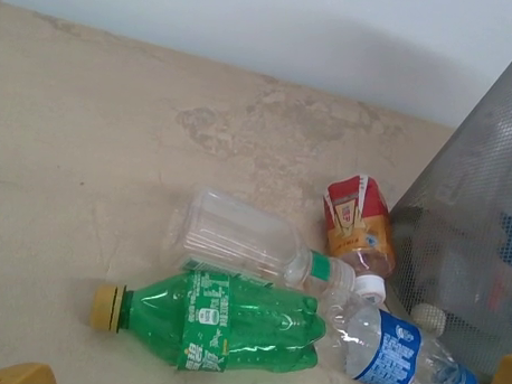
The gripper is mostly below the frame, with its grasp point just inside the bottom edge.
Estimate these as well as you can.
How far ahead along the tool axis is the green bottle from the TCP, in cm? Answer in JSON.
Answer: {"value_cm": 16.2}
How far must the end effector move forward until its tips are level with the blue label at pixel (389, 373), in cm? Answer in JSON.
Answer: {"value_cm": 18.1}
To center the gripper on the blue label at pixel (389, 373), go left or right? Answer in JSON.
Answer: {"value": "right"}
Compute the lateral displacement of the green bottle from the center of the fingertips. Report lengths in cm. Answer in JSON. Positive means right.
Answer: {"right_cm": -4.3}
